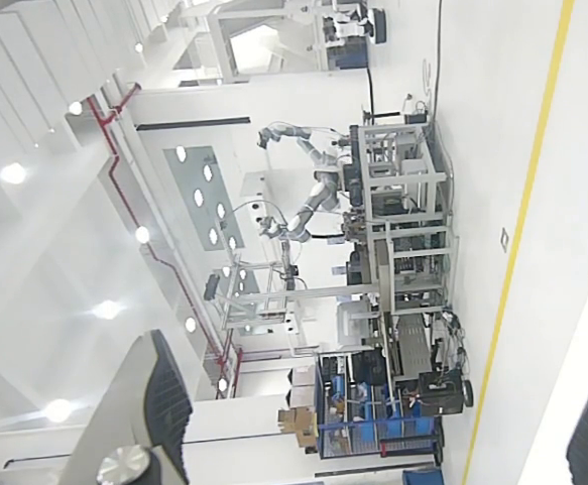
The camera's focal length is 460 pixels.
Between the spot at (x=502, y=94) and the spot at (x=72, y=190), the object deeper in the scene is the spot at (x=72, y=190).
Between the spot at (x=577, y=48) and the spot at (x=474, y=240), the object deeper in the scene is the spot at (x=474, y=240).
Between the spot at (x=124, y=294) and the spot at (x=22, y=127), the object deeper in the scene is the spot at (x=124, y=294).
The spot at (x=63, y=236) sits 5.36 m from the camera.
